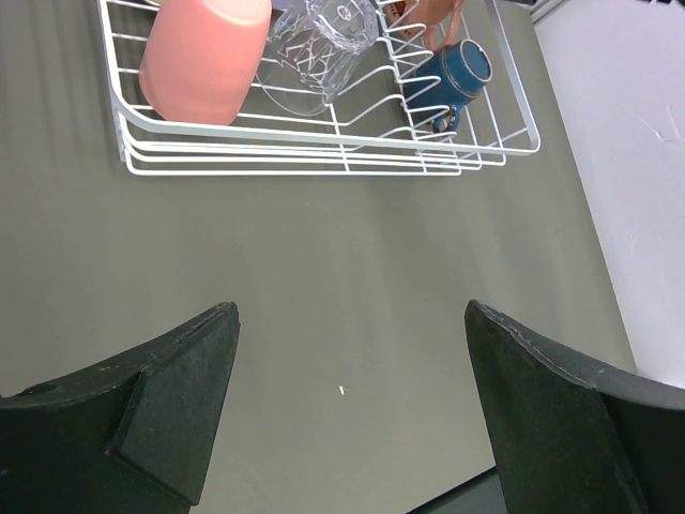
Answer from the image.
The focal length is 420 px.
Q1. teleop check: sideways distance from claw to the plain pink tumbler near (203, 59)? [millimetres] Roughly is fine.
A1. 91 left

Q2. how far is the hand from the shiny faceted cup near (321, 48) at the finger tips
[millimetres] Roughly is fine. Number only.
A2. 246

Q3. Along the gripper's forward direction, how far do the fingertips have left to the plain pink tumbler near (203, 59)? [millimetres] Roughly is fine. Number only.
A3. 175

